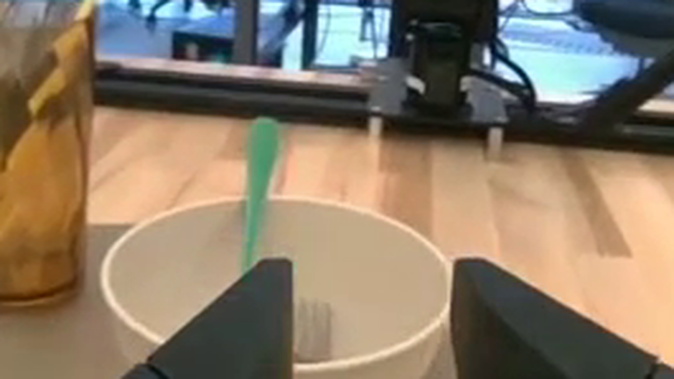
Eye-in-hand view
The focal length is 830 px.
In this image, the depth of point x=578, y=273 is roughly 52.9 cm.
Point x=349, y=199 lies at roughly 61.2 cm from the camera.
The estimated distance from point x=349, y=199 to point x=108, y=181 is 18.3 cm.
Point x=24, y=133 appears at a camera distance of 40.0 cm.
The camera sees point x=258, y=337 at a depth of 8.1 cm.
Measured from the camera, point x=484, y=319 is 9.2 cm away.
